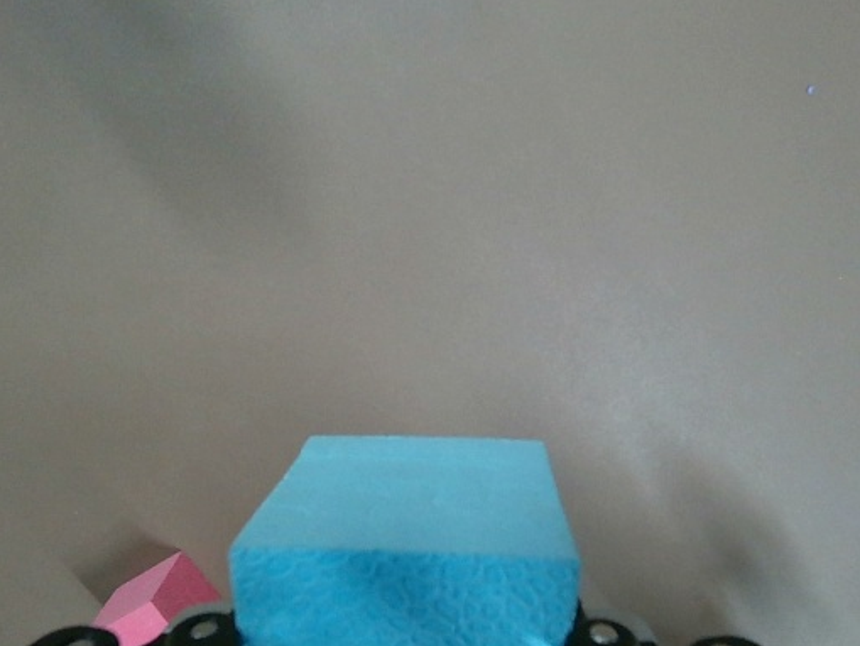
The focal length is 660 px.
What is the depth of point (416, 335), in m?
0.444
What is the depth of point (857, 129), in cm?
42.9
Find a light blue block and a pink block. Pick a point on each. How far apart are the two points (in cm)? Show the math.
Light blue block: at (406, 574), depth: about 10.5 cm
Pink block: at (142, 607), depth: about 41.5 cm
Gap in the image plane: about 23.5 cm
Depth gap = 41.5 - 10.5 = 31.0 cm
Straight-line distance = sqrt(gap in the image plane^2 + depth gap^2) = sqrt(23.5^2 + 31.0^2) = 38.9 cm
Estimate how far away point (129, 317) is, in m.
0.426
